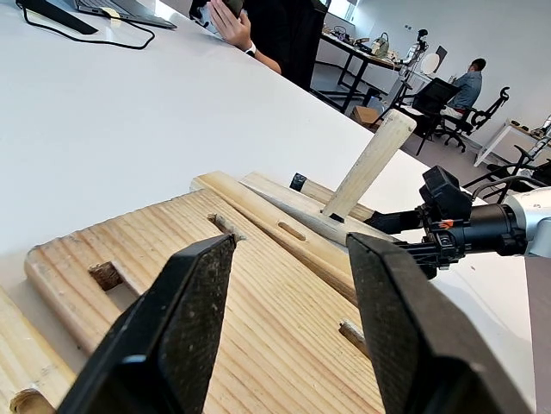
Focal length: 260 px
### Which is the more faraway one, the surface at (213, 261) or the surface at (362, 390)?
The surface at (362, 390).

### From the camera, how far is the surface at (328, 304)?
19.3 centimetres.

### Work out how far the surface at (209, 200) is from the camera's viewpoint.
23.8 centimetres.

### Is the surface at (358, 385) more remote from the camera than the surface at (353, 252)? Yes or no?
Yes.

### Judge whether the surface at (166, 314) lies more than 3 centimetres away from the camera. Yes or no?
Yes.

